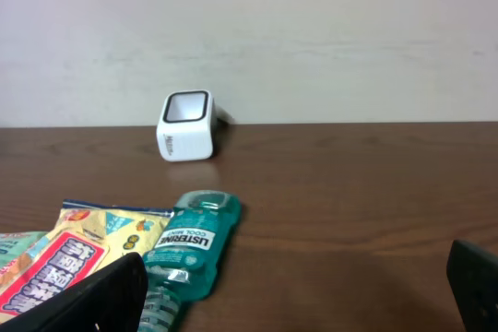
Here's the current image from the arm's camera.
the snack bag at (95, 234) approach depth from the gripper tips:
17.3 centimetres.
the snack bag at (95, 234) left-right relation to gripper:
Left.
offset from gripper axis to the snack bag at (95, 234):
Left 19.9 centimetres, down 12.0 centimetres.
